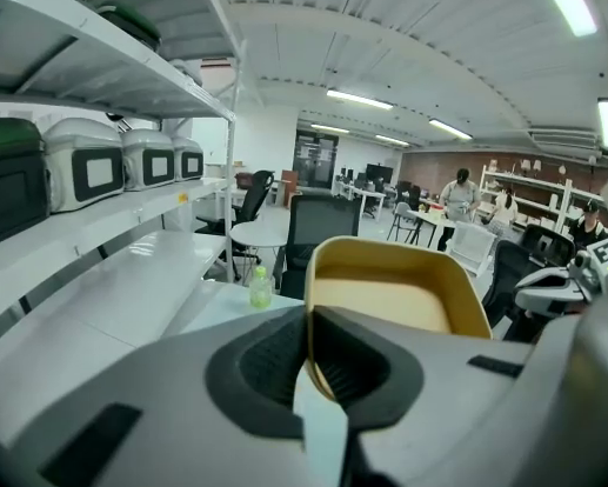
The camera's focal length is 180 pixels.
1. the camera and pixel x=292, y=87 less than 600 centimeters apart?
Yes.
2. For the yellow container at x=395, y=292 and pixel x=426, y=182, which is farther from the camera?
The farther one is pixel x=426, y=182.
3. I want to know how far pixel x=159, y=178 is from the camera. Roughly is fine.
61 centimeters or so.
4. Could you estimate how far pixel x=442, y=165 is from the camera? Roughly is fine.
Looks like 440 centimeters.
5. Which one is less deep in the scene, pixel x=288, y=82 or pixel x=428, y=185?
The nearer one is pixel x=288, y=82.
